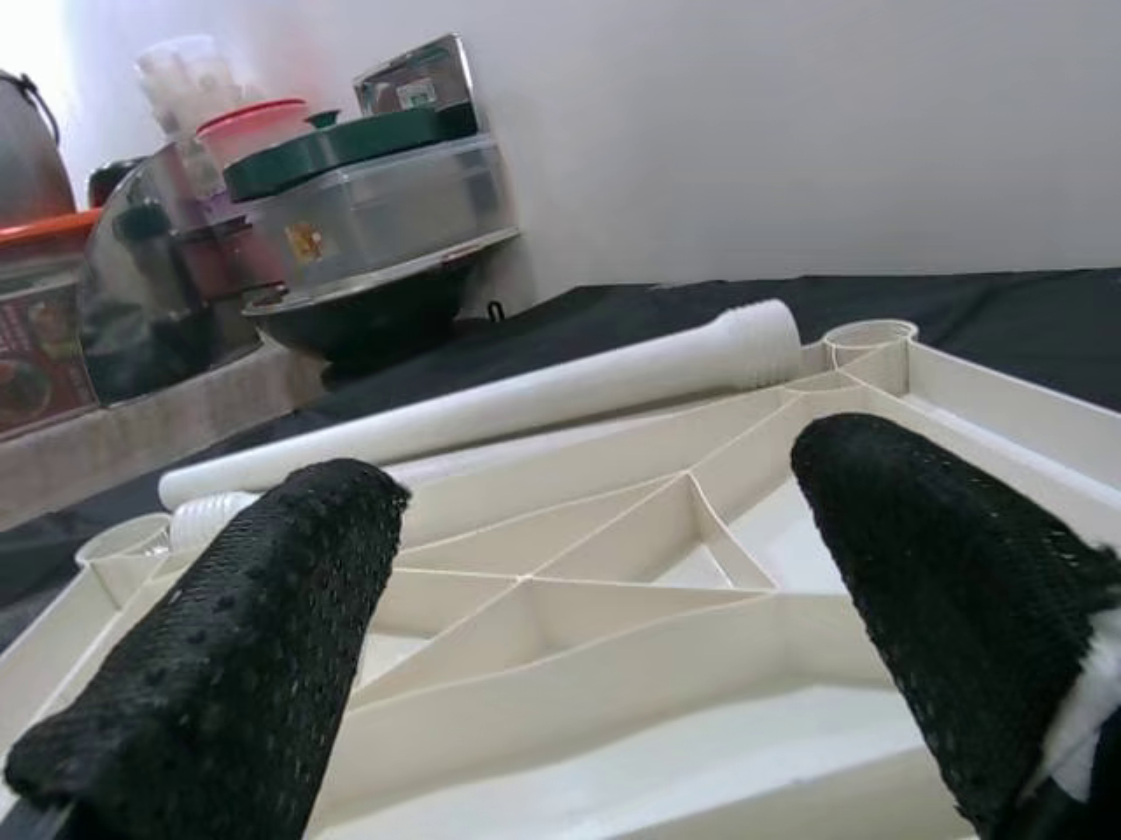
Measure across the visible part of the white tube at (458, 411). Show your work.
Real size ≈ 39.6 cm
Edge pixels: (163, 477), (798, 336)
Size in the image = √((798 − 163)² + (477 − 336)²) = 650 px
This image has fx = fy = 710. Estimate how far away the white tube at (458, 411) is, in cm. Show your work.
Depth = focal length × real size ÷ size in the image = 710 × 39.6 ÷ 650 = 43.3 cm
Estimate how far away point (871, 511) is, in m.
0.08
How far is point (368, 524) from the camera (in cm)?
9.1
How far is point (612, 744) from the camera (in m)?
0.20
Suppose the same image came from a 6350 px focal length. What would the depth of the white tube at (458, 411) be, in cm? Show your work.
Depth = focal length × real size ÷ size in the image = 6350 × 39.6 ÷ 650 = 386.9 cm
